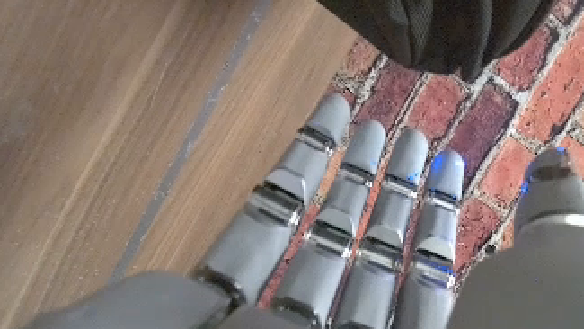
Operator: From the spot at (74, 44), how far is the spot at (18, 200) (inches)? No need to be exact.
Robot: Around 3 in.
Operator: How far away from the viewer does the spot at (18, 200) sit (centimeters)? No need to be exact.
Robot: It's about 27 cm away.
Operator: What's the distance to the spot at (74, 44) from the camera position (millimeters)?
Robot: That's 249 mm.
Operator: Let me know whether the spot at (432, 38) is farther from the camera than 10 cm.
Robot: yes
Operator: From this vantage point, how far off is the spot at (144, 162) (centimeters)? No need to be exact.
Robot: Somewhere near 35 cm.
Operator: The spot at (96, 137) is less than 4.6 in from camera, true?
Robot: no
